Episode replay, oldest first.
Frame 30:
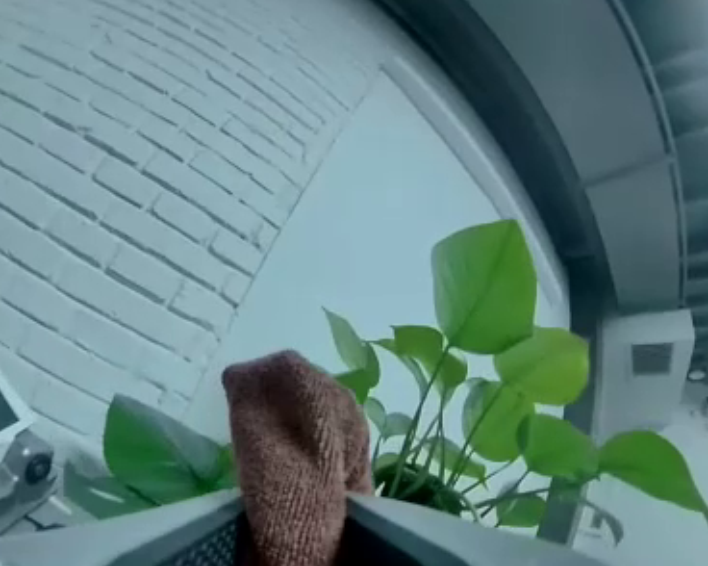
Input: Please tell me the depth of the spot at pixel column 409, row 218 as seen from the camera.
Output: 92.7 cm from the camera.
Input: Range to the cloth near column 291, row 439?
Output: Its depth is about 7.8 cm.
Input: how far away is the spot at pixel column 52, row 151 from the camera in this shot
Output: It's about 34.2 cm away.
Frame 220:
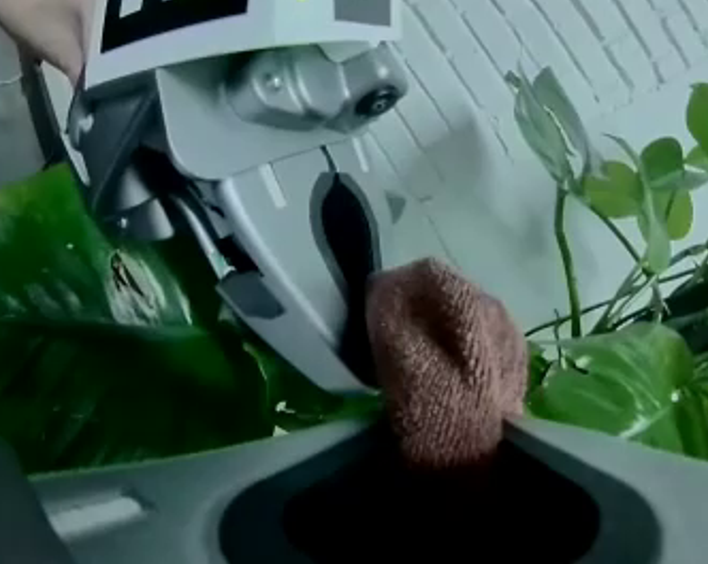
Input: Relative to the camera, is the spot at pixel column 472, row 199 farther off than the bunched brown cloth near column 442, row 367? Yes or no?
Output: Yes
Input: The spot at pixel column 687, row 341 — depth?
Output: Somewhere near 19.7 cm.
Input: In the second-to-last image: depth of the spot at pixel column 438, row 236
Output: 101.9 cm, roughly.
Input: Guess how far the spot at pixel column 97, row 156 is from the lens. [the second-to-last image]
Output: Close to 39.6 cm.
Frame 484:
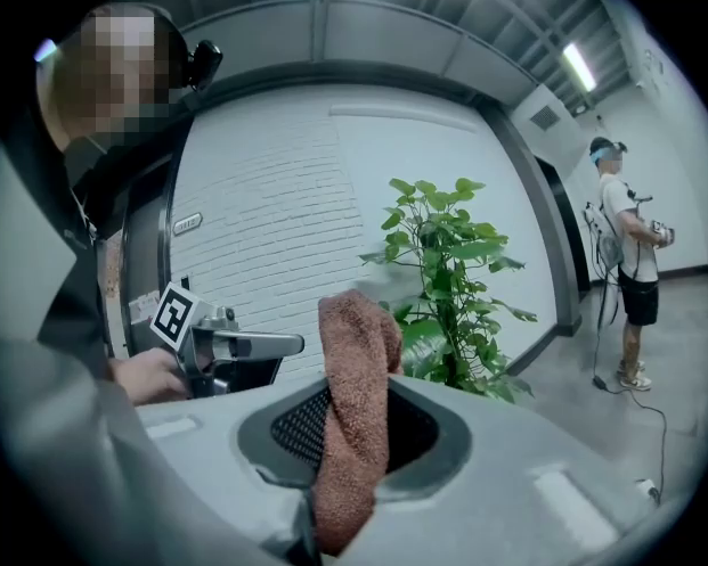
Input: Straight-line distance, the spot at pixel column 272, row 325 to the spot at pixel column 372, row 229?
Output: My estimate is 83.6 cm.
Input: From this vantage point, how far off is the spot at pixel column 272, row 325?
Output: I'd say 91.3 cm.
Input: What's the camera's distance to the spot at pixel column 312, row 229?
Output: About 100.9 cm.
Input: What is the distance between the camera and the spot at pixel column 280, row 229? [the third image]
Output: About 97.8 cm.
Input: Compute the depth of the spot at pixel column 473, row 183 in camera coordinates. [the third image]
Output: It's roughly 52.7 cm from the lens.
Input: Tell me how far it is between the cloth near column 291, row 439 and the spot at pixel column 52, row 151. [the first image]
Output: Best guess: 64.5 cm.
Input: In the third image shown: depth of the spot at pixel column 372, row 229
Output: It's roughly 106.4 cm from the lens.
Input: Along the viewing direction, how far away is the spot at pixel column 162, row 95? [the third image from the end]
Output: 50.4 cm.
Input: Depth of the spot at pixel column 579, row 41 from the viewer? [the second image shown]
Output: 36.1 cm or so.
